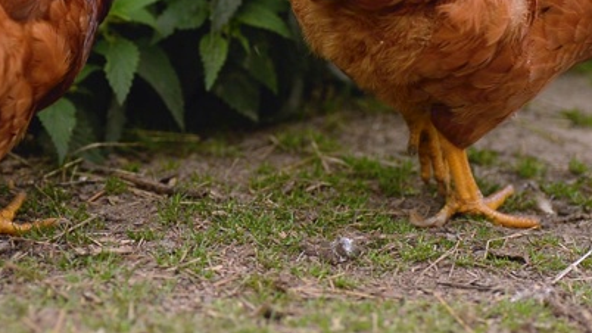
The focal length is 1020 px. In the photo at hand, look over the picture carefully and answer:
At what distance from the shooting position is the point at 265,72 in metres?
5.24

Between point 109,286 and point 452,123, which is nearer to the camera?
point 109,286

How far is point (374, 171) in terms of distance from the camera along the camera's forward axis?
5103mm

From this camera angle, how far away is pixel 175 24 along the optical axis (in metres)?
4.91

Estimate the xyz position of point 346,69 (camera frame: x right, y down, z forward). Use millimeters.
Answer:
(210, -400, 4249)

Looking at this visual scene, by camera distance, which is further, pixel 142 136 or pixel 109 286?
pixel 142 136

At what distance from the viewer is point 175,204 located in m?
4.41

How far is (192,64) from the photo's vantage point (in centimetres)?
533

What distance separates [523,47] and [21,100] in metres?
2.00

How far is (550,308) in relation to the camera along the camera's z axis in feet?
11.8

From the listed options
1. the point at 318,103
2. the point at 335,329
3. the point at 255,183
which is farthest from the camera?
the point at 318,103

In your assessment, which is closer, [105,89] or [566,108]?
[105,89]

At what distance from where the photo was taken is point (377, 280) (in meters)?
3.78

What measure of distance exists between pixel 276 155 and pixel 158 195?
2.94 feet

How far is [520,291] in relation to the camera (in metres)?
3.75

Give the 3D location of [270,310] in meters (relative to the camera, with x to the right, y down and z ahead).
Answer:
(-0.08, 0.47, 3.36)

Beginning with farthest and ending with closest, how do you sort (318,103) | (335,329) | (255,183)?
(318,103) → (255,183) → (335,329)

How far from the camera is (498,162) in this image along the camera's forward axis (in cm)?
541

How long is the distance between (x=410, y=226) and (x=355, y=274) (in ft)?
2.18

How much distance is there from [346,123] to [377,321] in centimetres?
260

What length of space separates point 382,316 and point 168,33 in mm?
2071

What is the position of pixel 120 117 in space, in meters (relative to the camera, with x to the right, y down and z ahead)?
(-0.89, -0.25, 5.12)

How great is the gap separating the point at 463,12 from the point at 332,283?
1133mm
